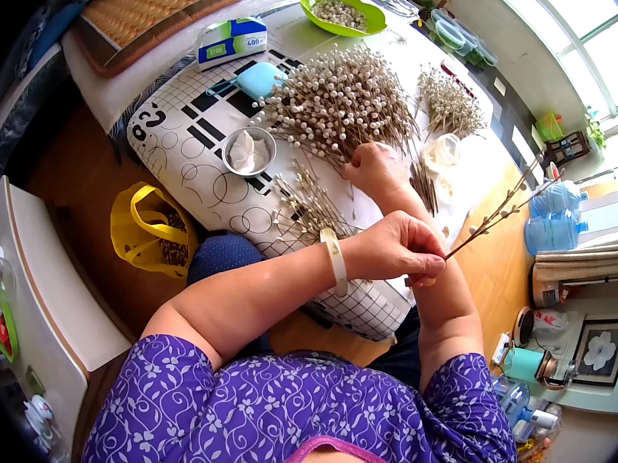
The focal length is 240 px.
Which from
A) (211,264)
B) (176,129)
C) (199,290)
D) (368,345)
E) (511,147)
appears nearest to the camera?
(199,290)

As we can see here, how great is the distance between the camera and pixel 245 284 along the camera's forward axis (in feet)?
0.766

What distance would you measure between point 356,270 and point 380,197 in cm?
12.2

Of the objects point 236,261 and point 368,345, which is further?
point 368,345

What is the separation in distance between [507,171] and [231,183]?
1.551 meters

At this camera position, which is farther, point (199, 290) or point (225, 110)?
point (225, 110)

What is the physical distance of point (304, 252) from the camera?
24.3 cm

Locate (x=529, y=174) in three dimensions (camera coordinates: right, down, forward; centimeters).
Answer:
(172.4, -45.1, 121.6)

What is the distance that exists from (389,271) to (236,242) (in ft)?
0.654

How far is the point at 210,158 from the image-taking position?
0.354 m

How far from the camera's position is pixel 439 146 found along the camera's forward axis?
15.10 inches

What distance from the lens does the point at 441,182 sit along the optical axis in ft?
1.442

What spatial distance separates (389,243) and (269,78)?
1.253 feet

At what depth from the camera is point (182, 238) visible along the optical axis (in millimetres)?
414

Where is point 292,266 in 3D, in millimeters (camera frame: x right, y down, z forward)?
(-16, 35, 234)

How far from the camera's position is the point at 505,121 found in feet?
4.058

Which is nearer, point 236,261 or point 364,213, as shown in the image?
point 236,261

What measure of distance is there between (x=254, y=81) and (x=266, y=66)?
4.8 cm

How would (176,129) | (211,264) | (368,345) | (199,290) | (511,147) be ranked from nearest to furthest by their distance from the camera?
1. (199,290)
2. (211,264)
3. (176,129)
4. (368,345)
5. (511,147)

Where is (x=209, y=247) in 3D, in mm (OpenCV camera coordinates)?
(-130, 21, 292)

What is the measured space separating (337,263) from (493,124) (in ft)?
5.912

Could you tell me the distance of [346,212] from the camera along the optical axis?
0.393 meters

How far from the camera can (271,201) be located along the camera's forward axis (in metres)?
0.364
